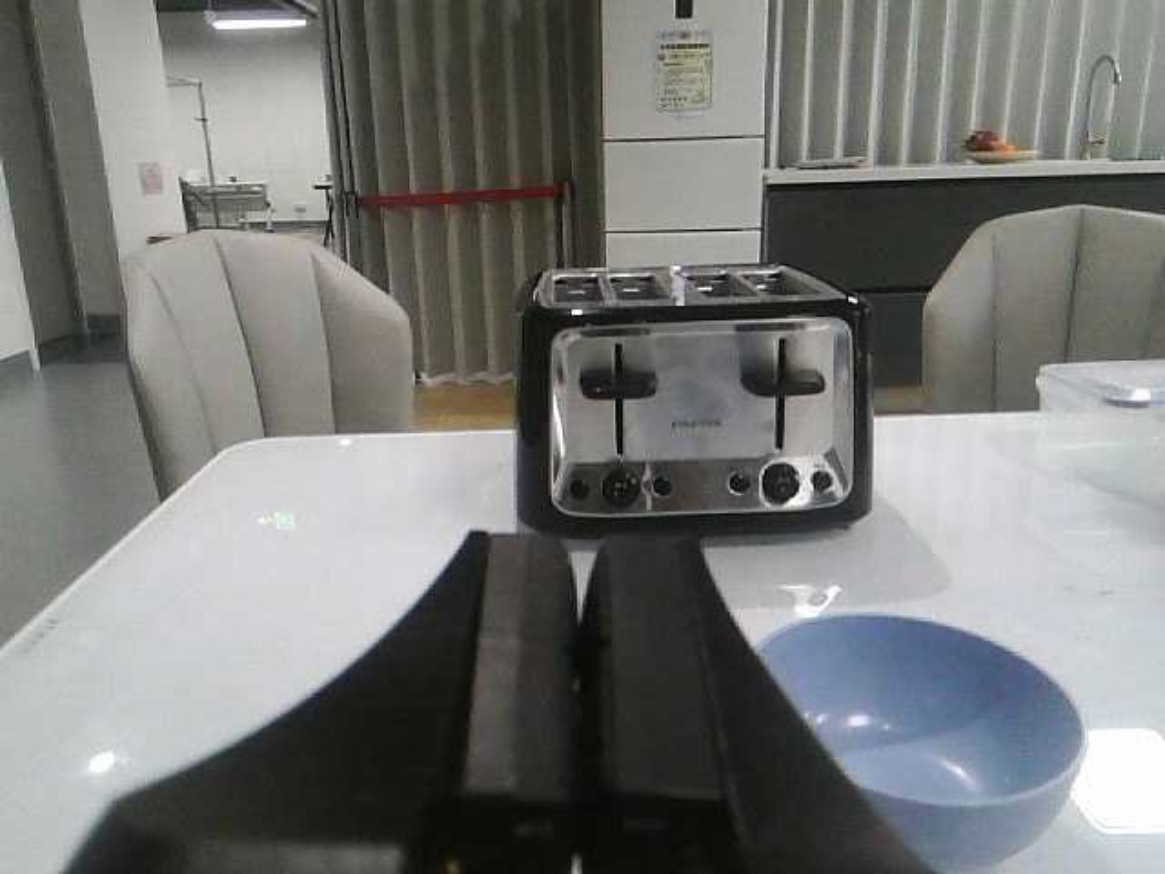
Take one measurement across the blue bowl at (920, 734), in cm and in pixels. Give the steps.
Actual size ≈ 12.9 cm
Opposite edges: (851, 614), (1042, 831)
Apparent size = √((1042 - 851)² + (831 - 614)²) = 289 px
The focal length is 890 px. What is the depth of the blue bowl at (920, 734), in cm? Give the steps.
Distance = focal length × actual size / apparent size = 890 × 12.9 / 289 = 39.7 cm
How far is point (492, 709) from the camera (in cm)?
8.2
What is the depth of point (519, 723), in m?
0.080
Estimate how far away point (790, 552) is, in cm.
64.0
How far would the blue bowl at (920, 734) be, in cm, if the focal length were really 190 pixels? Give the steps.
Distance = focal length × actual size / apparent size = 190 × 12.9 / 289 = 8.5 cm
